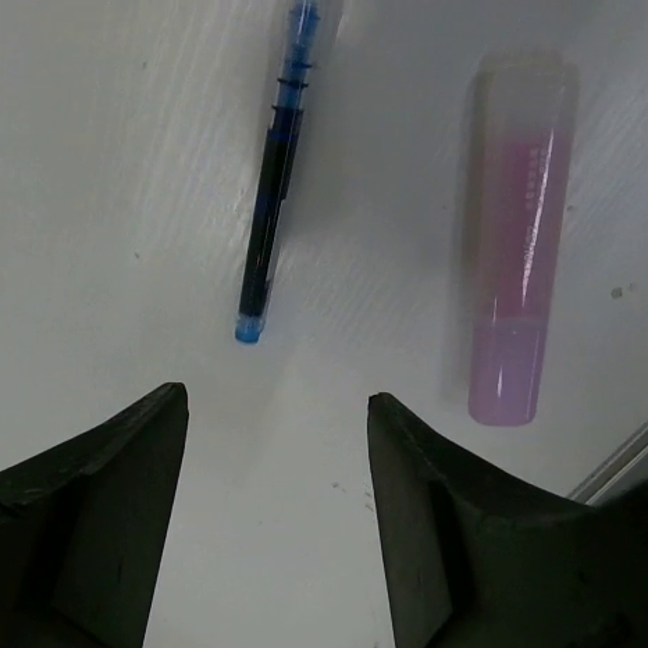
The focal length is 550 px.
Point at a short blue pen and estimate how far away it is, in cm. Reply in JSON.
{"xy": [274, 173], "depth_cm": 17.1}
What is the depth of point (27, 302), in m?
0.220
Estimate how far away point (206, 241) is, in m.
0.194
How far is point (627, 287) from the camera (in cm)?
18.1
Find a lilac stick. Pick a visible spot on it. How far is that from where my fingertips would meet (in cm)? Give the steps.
Where the fingertips would meet: at (273, 400), depth: about 14.9 cm
Lilac stick: at (516, 237), depth: about 17.4 cm
Forward = object depth - fingertip depth = 17.4 - 14.9 = 2.5 cm
Right of the fingertips: about 7.7 cm
Down from the fingertips: about -4.9 cm
Total distance = sqrt(forward^2 + right^2 + down^2) = sqrt(2.5^2 + 7.7^2 + (-4.9)^2) = 9.5 cm
